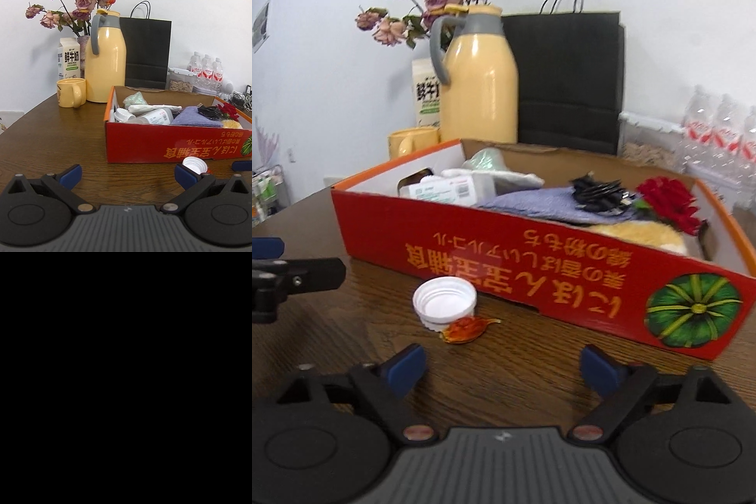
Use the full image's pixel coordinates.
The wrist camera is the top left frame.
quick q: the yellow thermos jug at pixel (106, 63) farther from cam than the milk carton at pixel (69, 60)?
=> No
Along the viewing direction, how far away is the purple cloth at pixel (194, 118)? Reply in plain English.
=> Measured from the camera, the purple cloth at pixel (194, 118) is 25.4 cm away.
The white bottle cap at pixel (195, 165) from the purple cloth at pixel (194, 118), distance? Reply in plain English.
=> In the real scene, the white bottle cap at pixel (195, 165) and the purple cloth at pixel (194, 118) are separated by 9.6 cm, point to point.
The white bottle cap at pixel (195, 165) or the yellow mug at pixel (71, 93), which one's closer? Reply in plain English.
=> Of the yellow mug at pixel (71, 93) and the white bottle cap at pixel (195, 165), the shallower in depth is the white bottle cap.
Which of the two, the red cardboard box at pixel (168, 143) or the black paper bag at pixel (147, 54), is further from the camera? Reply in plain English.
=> Checking the red cardboard box at pixel (168, 143) against the black paper bag at pixel (147, 54), the farther from the camera turns out to be the black paper bag.
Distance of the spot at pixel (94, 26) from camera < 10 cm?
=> No
